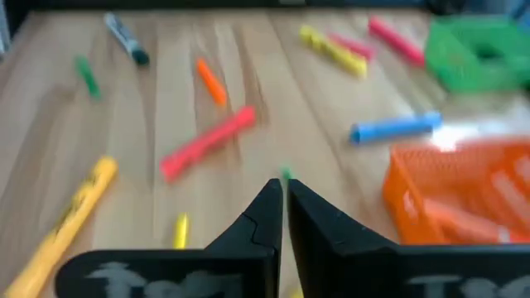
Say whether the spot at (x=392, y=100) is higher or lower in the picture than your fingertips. higher
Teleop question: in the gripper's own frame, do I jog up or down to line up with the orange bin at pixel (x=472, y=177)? down
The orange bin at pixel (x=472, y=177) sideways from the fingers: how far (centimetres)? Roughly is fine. right 21 cm
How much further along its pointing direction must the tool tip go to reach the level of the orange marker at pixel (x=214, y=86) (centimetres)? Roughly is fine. approximately 25 cm
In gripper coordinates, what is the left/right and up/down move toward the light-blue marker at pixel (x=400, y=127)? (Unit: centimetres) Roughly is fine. right 15 cm and down 3 cm
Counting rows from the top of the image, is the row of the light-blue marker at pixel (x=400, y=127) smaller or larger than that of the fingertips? smaller
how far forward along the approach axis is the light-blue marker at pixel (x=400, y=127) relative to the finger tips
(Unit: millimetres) approximately 205 mm
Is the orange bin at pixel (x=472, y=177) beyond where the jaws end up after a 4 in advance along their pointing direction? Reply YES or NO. YES
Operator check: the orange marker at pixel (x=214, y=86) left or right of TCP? left
